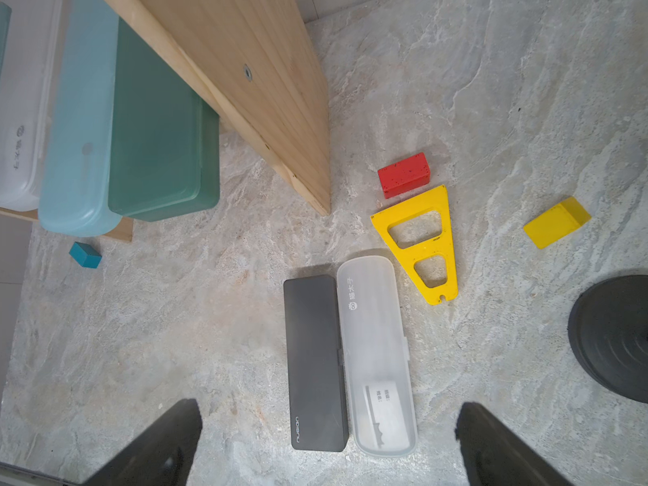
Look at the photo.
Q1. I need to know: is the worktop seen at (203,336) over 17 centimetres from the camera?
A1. yes

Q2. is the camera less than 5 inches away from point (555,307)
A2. no

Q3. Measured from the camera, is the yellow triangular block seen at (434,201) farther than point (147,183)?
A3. yes

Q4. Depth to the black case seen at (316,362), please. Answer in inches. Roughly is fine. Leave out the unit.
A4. 13

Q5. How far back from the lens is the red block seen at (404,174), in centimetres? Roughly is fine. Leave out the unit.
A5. 34

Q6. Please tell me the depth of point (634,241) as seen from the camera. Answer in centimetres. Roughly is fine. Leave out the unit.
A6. 28

